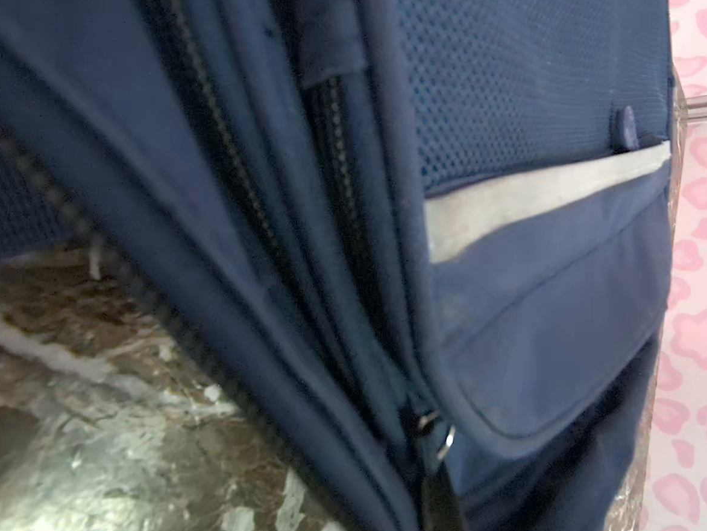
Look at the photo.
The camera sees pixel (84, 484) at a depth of 12.3 cm.
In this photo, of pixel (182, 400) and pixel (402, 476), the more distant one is pixel (182, 400).
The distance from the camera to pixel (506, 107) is 8.0 cm.
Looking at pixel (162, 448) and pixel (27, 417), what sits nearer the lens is pixel (27, 417).
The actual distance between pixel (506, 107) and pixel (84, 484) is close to 14.1 cm.
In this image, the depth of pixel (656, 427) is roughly 63.9 cm.
